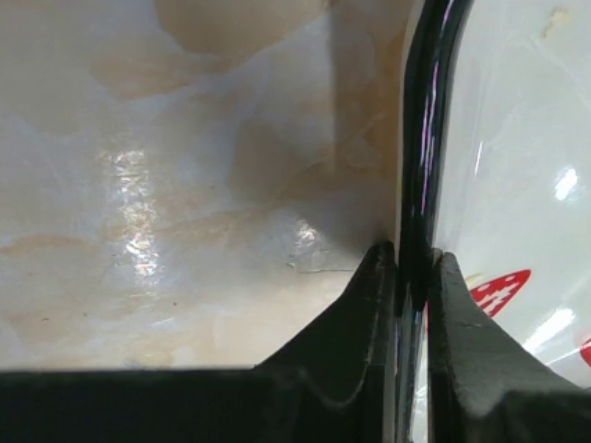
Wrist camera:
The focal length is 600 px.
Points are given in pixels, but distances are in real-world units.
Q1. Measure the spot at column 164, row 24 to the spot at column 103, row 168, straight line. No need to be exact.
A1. 28 mm.

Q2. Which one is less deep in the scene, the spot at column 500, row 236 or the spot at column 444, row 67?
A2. The spot at column 444, row 67.

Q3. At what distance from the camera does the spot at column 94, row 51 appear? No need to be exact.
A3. 87 mm.

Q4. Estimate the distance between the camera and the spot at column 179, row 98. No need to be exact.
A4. 97 mm.

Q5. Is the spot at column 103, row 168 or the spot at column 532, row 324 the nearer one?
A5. The spot at column 103, row 168.

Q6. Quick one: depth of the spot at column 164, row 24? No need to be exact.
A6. 86 mm.

